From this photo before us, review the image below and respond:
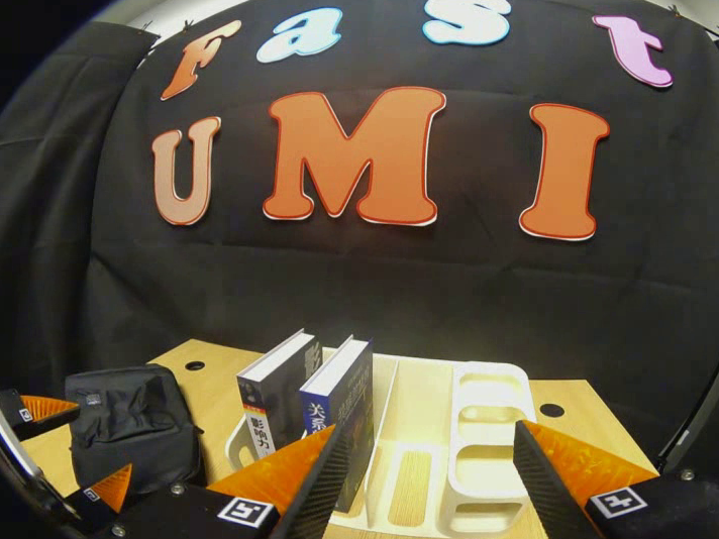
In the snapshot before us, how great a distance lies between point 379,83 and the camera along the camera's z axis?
1.738 feet

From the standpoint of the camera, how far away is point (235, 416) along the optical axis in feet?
1.758

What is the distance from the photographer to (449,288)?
0.598 meters

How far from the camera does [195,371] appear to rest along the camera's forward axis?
691mm

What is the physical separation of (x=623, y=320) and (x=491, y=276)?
1.093 ft

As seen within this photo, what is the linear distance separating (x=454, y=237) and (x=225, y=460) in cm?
59.8

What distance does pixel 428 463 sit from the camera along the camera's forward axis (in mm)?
421

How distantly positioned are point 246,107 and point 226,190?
21.9 cm

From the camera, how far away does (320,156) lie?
1.931ft

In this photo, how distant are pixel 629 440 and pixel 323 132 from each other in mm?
901

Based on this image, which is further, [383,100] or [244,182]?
[244,182]

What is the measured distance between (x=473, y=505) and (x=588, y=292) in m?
0.500

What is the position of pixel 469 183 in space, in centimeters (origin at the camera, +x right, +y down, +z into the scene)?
(18.8, -17.8, 53.5)

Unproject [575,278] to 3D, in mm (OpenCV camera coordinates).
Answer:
(413, 12, 526)

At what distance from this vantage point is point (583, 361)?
0.562 metres

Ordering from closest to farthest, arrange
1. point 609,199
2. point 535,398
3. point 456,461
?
1. point 456,461
2. point 609,199
3. point 535,398

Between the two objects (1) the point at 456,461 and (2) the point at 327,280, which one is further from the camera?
(2) the point at 327,280

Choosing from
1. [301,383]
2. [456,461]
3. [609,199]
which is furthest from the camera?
[609,199]

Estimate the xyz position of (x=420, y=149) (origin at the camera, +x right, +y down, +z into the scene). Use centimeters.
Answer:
(10.0, -24.5, 53.7)

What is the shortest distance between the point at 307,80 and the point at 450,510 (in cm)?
83.7

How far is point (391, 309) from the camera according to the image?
2.113 ft

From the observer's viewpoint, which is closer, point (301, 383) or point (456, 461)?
point (456, 461)

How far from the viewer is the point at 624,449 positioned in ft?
1.137
